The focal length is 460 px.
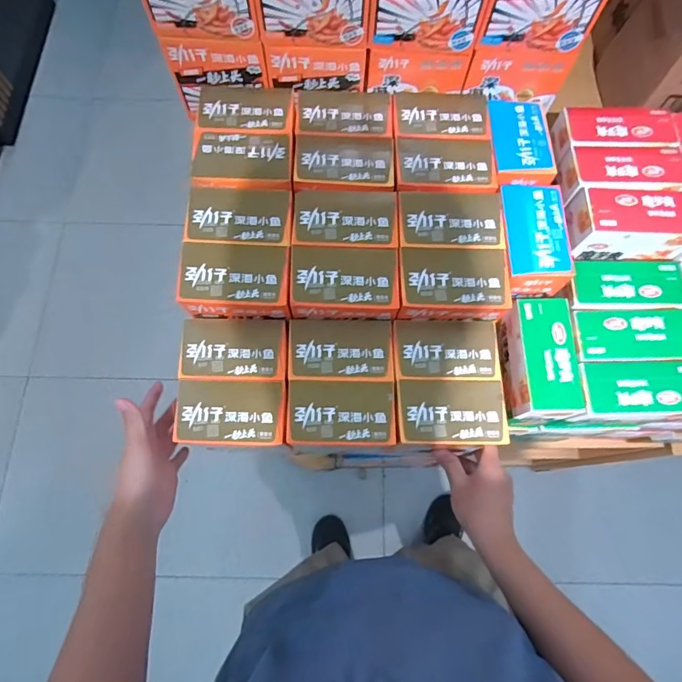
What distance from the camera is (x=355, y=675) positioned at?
1.068 ft

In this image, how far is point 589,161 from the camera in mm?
562

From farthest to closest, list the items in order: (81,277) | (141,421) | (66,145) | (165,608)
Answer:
1. (66,145)
2. (81,277)
3. (165,608)
4. (141,421)

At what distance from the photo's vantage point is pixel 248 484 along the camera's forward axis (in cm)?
142.8

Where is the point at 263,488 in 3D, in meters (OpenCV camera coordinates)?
(-0.244, 0.462, 1.438)

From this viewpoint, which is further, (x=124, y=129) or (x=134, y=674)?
(x=124, y=129)

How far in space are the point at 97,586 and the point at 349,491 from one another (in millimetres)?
1104

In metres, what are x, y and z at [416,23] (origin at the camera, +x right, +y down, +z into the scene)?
(0.082, -0.346, 0.501)

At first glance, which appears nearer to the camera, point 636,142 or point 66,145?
point 636,142

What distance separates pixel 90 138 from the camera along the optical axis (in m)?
2.147

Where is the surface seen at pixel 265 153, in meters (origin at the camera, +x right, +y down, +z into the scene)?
(-0.091, -0.225, 0.552)

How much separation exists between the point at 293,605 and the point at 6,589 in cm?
149.5

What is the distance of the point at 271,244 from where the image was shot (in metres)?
0.515

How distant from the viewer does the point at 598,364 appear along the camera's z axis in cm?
52.8

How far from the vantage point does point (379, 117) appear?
0.571 meters

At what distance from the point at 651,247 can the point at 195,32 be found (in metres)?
0.591

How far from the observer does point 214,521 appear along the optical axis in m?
1.367

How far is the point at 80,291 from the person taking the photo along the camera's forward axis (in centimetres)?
166.9

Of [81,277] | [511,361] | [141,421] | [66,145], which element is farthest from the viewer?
[66,145]

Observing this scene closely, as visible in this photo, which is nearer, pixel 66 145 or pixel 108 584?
pixel 108 584

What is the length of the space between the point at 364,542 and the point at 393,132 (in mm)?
1229

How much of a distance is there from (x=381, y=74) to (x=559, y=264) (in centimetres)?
31.6

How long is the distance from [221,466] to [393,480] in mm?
539
